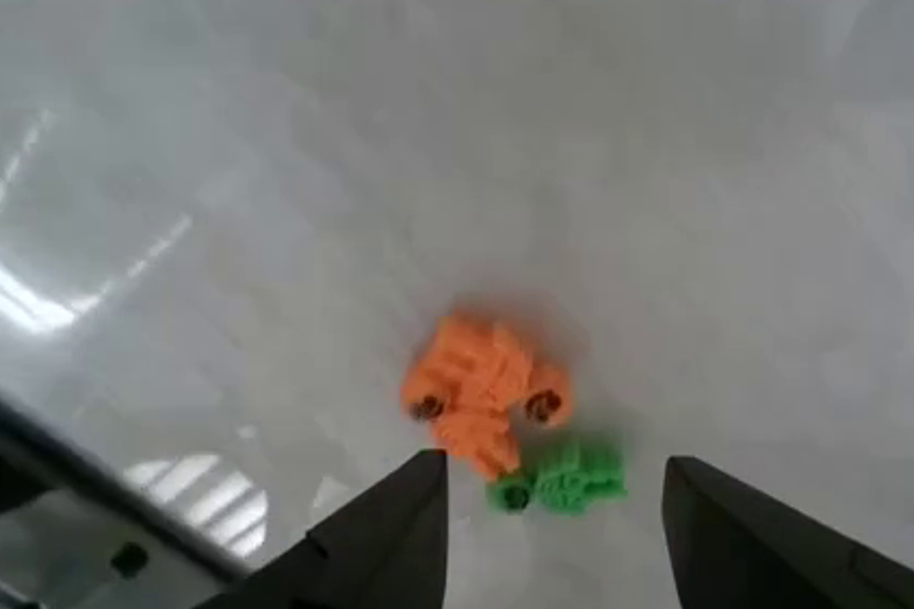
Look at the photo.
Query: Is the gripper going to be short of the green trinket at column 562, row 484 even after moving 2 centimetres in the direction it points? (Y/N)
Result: Y
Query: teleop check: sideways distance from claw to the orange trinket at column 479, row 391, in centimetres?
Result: 1.3 left
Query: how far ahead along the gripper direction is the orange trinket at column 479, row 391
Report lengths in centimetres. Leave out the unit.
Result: 4.8
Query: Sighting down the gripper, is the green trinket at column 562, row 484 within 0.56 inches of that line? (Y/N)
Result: N
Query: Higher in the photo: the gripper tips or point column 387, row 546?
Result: the gripper tips
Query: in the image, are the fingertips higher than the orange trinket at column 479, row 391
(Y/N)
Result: N
